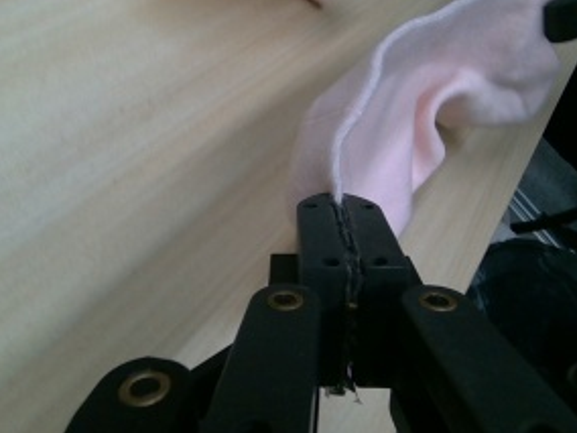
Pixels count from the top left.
From the camera, how far is the surface at column 252, row 271 (m)? No need to be exact. Digits only.
0.16

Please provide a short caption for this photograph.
Black gripper holding pink fabric

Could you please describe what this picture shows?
A black mechanical gripper pinches the edge of a soft, pale pink piece of fabric above a light wood-grain surface, with dark items visible beyond the surface at the right.

Estimate depth: the surface at column 309, row 200. Give it in m. No need to be exact. Digits only.
0.11

distance from camera to the held sock @ column 435, row 96 (m)? No need to be exact. Digits only.
0.18

Of the surface at column 541, row 31 and the surface at column 106, row 226, is the latter farther from the camera? (yes/no)
no

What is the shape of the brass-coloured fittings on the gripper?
They are round and ring-shaped.

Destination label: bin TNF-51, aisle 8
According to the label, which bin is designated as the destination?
Bin TNF-51

